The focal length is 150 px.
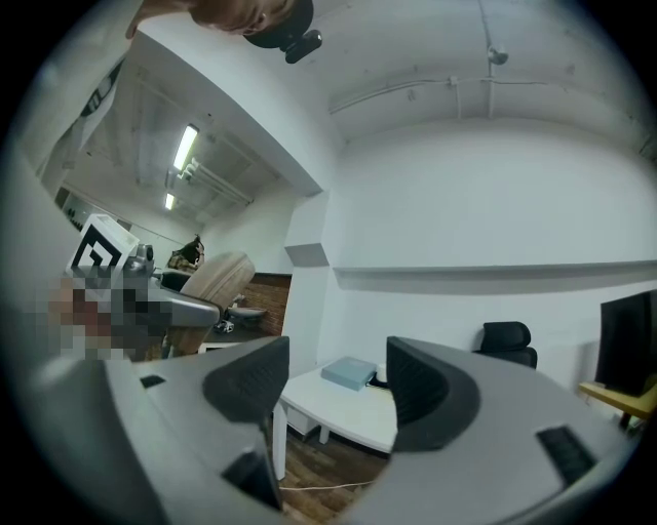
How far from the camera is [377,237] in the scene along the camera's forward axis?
1081 mm

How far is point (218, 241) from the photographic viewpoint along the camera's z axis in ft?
10.345

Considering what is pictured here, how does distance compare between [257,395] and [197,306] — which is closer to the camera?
[257,395]

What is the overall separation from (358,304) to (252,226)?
2110 mm

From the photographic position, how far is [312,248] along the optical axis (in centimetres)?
116.8

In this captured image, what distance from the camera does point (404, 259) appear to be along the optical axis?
0.931 metres

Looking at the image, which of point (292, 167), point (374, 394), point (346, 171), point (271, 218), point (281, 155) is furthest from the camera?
point (271, 218)

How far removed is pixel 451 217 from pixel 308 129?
1358 mm

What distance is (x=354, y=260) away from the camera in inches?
43.95

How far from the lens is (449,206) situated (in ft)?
2.854

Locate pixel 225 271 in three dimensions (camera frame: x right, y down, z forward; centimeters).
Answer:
(-13.4, 1.1, 17.2)

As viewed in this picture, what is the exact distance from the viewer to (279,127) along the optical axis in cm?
87.1

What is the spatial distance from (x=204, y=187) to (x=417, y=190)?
405.5 centimetres

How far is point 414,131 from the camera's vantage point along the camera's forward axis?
1206 mm

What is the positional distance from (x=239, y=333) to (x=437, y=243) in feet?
6.049

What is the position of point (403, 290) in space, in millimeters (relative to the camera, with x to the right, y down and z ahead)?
(503, 201, 1025)

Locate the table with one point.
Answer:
[349,409]

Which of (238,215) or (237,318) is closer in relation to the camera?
(237,318)
